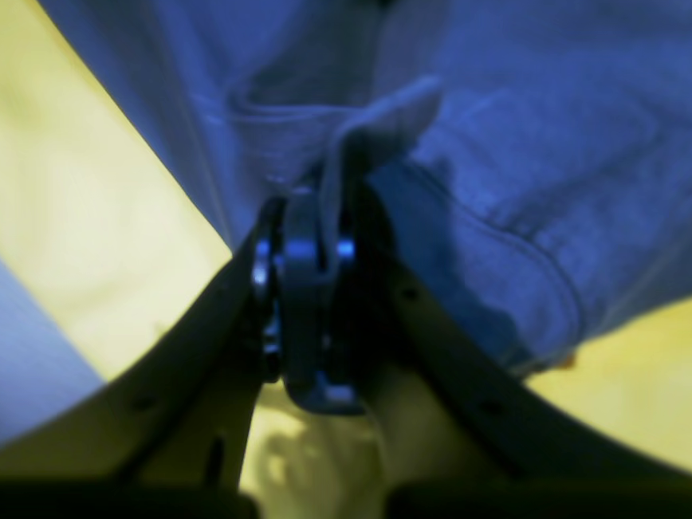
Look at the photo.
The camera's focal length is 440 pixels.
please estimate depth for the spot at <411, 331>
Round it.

7 cm.

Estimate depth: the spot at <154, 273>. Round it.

19 cm.

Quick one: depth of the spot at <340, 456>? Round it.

22 cm.

